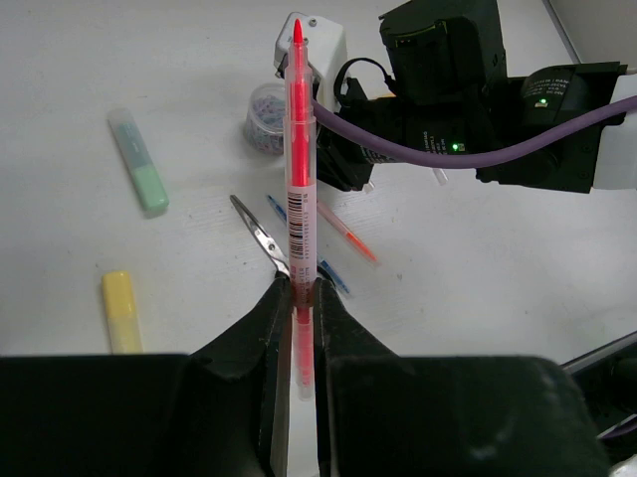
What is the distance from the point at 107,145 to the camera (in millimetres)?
395

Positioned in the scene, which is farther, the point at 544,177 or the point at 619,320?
the point at 619,320

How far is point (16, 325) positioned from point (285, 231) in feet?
0.837

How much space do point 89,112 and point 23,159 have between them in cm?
7.7

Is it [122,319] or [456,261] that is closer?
[122,319]

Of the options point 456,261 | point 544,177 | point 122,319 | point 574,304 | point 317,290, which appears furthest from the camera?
point 574,304

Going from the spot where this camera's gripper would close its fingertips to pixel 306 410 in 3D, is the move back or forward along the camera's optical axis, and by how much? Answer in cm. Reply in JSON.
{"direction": "back", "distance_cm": 9.9}

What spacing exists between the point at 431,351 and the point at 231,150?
1.039ft

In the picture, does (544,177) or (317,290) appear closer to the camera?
(317,290)

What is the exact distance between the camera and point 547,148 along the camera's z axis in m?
0.247

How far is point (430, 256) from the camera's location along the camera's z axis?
47.0 cm

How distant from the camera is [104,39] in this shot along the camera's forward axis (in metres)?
0.427

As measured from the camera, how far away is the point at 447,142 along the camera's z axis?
11.25 inches

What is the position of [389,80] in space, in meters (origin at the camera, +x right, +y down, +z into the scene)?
(0.051, -0.121, 0.287)

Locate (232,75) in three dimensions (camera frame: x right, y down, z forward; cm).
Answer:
(-10.6, -20.2, 46.1)

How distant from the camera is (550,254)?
1.726ft

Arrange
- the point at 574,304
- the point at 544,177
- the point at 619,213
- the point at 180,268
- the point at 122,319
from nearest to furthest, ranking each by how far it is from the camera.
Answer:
the point at 544,177 → the point at 122,319 → the point at 180,268 → the point at 574,304 → the point at 619,213

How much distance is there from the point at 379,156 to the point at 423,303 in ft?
0.638

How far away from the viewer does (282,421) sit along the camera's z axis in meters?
0.086

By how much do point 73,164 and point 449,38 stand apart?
356mm

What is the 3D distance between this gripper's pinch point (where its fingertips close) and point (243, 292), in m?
0.256

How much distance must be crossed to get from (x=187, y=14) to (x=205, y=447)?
542 millimetres

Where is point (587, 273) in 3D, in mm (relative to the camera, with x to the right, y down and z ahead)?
(371, 41, 537)

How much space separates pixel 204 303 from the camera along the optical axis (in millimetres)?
379

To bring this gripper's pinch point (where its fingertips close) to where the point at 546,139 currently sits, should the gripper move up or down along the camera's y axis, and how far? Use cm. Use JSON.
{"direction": "up", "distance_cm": 7.8}

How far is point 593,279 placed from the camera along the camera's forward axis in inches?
21.12

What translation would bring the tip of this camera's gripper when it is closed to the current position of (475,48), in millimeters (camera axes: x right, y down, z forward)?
(101, -137, 89)
